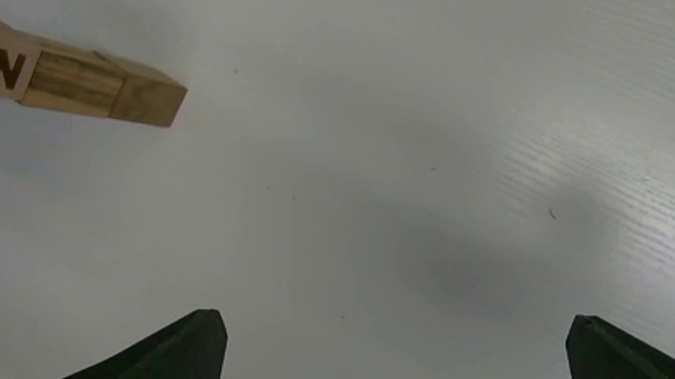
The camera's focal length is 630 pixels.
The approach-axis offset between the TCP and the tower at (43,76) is 18.4 centimeters.
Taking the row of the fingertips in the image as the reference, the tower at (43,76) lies above it.
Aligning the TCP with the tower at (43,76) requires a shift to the left.
